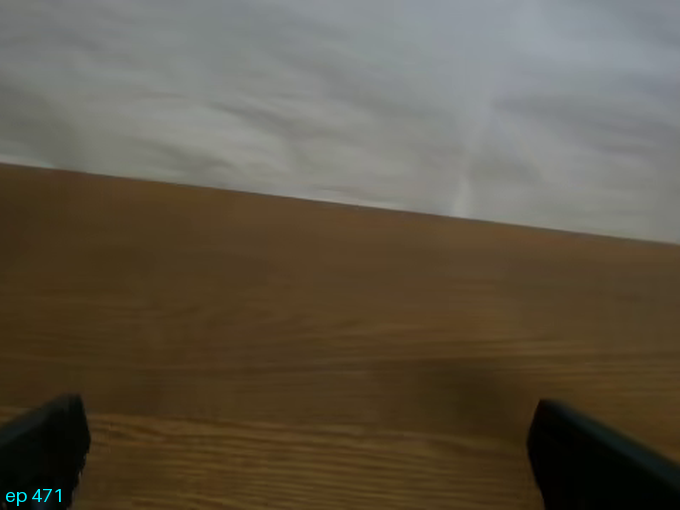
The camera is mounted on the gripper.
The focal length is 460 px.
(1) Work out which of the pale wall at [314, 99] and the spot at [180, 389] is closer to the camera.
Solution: spot at [180, 389]
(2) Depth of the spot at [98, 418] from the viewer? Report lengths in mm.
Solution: 278
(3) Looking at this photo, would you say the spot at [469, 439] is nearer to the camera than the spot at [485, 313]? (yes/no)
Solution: Yes.
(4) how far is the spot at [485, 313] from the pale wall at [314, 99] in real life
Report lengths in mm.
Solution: 328
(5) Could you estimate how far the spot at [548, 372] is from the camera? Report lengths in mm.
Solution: 410
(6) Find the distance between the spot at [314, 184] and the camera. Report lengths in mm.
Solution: 634
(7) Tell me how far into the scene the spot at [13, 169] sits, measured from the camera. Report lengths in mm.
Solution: 560
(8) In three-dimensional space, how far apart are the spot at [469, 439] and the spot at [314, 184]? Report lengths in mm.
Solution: 402
